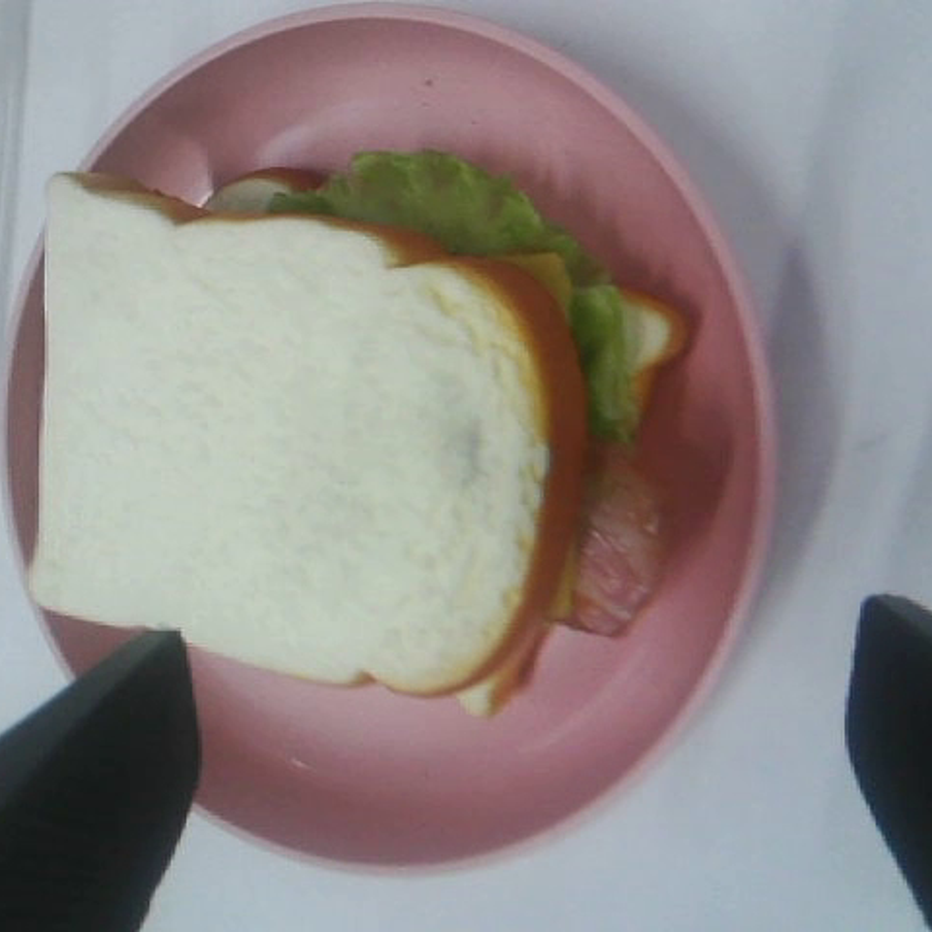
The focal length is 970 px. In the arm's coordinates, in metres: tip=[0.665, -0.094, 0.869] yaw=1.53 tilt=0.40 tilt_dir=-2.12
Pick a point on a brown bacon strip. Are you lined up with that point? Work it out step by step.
Brown bacon strip: at (610, 556)
Where the gripper would land: (643, 508)
Offset right in the image: about -0.006 m
Offset up in the image: about -0.010 m
Image right, in the arm's axes = (cos(yaw), sin(yaw)) = (cos(1.53), sin(1.53)) = (0.041, 0.999)
Image up, in the arm's axes = (-sin(yaw), cos(yaw)) = (-0.999, 0.041)
Move = offset right * image right + offset up * image up = -0.006 * (0.041, 0.999) + (-0.010) * (-0.999, 0.041) = (0.010, -0.006) m
Target = tip + move = (0.665, -0.094) + (0.010, -0.006) = (0.675, -0.100) m
Distance to move = sqrt(0.010^2 + (-0.006)^2) = 0.012 m
Lined up (within 0.02 m)? 0.012 < 0.02, so yes
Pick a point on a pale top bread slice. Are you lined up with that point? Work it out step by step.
Pale top bread slice: at (282, 447)
Where the gripper would land: (643, 508)
Offset right in the image: about -0.075 m
Offset up in the image: about 0.012 m
Image right, in the arm's axes = (cos(yaw), sin(yaw)) = (cos(1.53), sin(1.53)) = (0.041, 0.999)
Image up, in the arm's axes = (-sin(yaw), cos(yaw)) = (-0.999, 0.041)
Move = offset right * image right + offset up * image up = -0.075 * (0.041, 0.999) + 0.012 * (-0.999, 0.041) = (-0.015, -0.074) m
Target = tip + move = (0.665, -0.094) + (-0.015, -0.074) = (0.650, -0.168) m
Distance to move = sqrt((-0.015)^2 + (-0.074)^2) = 0.076 m
Lined up (within 0.02 m)? 0.076 >= 0.02, so no
